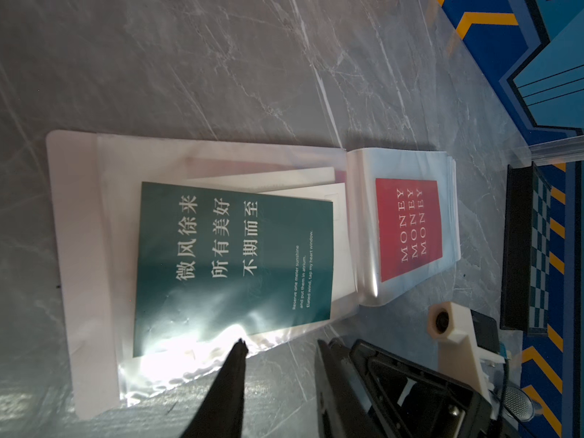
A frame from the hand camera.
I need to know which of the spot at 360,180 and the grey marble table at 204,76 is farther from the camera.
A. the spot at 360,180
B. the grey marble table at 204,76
A
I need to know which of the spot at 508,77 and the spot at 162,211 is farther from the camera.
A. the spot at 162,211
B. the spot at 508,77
B
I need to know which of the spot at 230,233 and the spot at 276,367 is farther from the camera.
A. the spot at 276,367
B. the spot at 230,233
A
